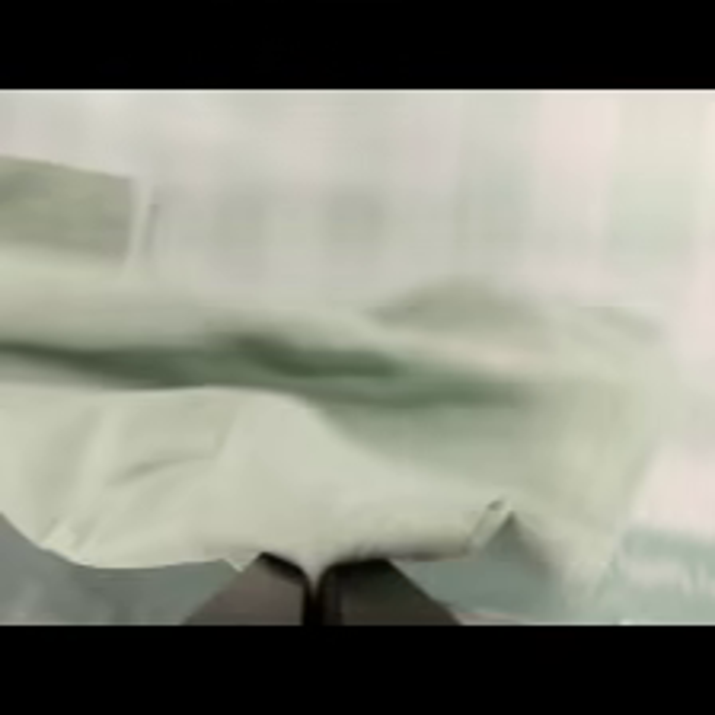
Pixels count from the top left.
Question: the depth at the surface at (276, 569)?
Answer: 15.7 cm from the camera.

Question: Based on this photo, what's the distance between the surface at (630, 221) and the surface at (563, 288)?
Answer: Roughly 4.2 cm in a straight line.

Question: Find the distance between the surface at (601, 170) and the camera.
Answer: Looks like 34.6 cm.

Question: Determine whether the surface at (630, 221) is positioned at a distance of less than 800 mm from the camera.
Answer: Yes

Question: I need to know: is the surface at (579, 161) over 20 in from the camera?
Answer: No

